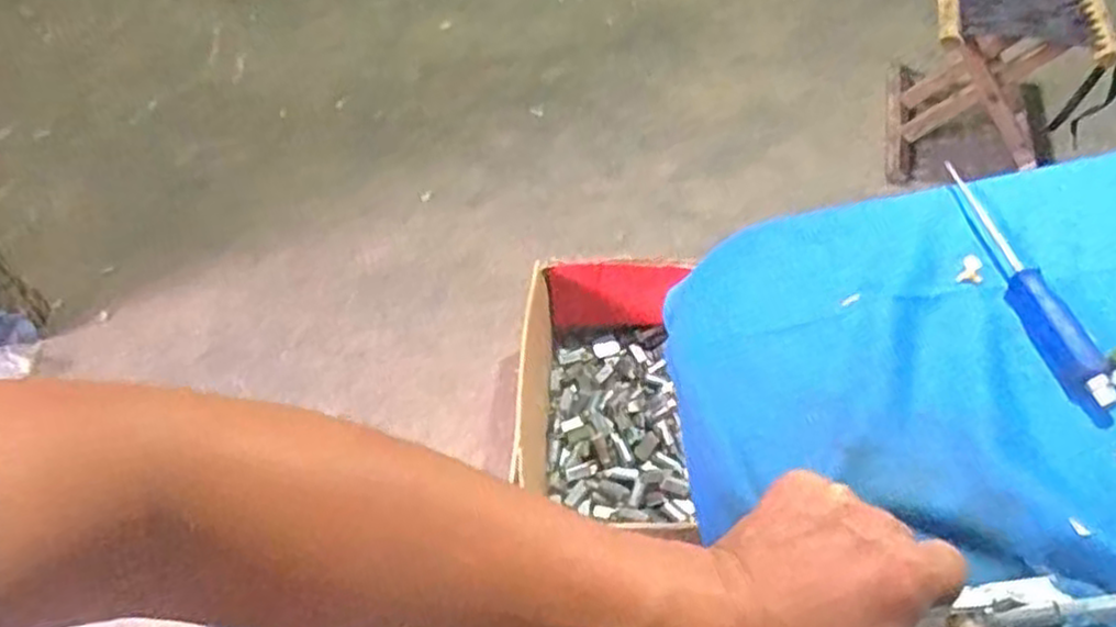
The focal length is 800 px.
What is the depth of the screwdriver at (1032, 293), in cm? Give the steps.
Edge pixels: (945, 167), (1115, 407)
Actual size across the line of sight ≈ 17.6 cm
Apparent size = √((1115 - 945)² + (407 - 167)²) = 294 px
Depth = focal length · actual size / apparent size = 800 · 17.6 / 294 = 47.9 cm
